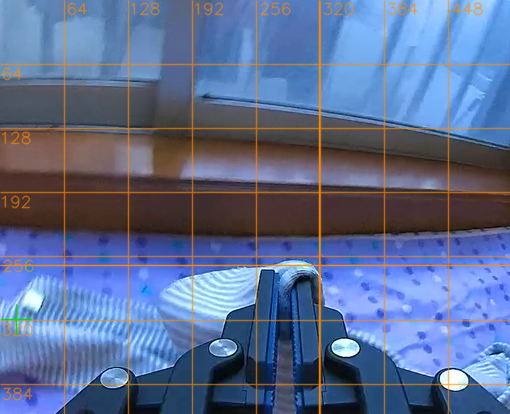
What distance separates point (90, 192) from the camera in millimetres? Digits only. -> 379
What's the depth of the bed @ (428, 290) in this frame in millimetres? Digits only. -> 450
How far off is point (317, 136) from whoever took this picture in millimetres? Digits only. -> 506
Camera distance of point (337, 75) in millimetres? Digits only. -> 477
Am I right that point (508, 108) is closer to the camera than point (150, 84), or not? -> no
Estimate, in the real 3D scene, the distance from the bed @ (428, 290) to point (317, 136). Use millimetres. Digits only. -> 281
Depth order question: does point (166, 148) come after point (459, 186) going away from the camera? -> no
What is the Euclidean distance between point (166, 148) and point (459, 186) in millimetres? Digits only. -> 472
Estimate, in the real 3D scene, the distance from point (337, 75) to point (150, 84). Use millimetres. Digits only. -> 268
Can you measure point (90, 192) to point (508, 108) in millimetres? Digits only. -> 781
